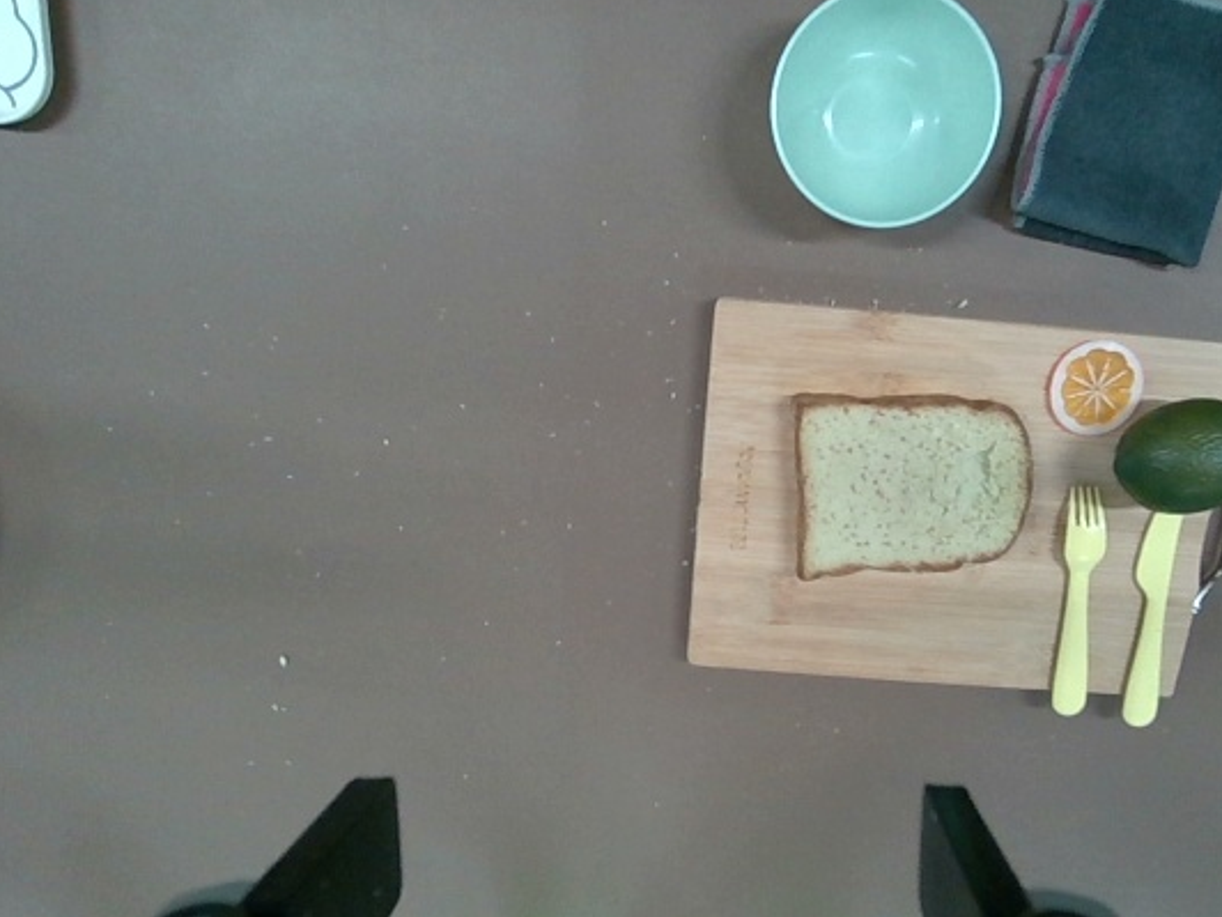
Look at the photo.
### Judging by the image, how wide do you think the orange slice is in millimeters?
~57 millimetres

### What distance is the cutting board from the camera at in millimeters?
~580 millimetres

